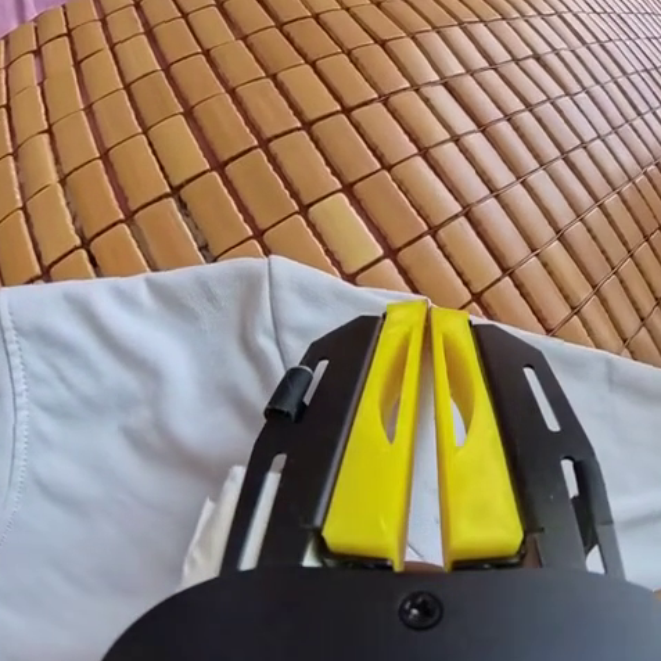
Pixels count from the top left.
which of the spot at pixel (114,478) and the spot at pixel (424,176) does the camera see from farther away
The spot at pixel (424,176) is further.
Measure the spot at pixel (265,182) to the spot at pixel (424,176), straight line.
Estimated: 0.109 m.
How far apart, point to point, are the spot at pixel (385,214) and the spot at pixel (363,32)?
Estimated: 0.176 m.
